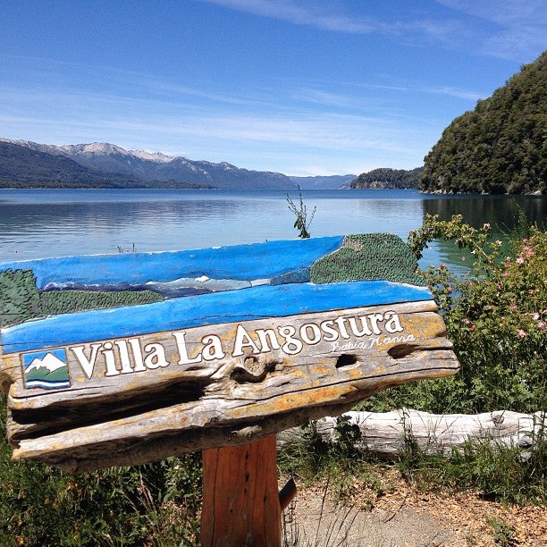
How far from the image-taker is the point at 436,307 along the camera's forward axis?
236 centimetres

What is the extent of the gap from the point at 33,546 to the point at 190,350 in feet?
7.19

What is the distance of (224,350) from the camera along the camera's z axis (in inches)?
77.2

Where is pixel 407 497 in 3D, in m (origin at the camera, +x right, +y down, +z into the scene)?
(0.99, 1.66, 3.97)

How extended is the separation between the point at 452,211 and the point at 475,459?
4949 cm

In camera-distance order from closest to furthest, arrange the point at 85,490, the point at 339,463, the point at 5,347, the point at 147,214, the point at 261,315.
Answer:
1. the point at 5,347
2. the point at 261,315
3. the point at 85,490
4. the point at 339,463
5. the point at 147,214

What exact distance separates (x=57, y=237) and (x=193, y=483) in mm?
35886

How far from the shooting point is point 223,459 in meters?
2.44

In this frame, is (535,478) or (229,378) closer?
(229,378)

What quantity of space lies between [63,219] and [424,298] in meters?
55.7

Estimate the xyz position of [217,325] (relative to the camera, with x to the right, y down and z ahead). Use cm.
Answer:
(-21, 19, 199)

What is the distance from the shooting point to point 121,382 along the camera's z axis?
1799mm

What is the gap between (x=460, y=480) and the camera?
4.01 m

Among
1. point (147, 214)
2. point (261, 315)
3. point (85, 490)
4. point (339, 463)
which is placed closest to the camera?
point (261, 315)

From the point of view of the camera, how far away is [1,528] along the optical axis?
126 inches

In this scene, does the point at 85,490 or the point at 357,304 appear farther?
the point at 85,490

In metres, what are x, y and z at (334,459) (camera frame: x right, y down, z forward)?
(0.49, 1.50, 4.30)

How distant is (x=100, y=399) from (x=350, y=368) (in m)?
0.94

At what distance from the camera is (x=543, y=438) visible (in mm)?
3908

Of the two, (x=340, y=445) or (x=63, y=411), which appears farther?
(x=340, y=445)

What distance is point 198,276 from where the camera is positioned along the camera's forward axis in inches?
84.2

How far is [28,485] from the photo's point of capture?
3398mm

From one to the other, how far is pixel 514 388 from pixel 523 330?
0.84 metres
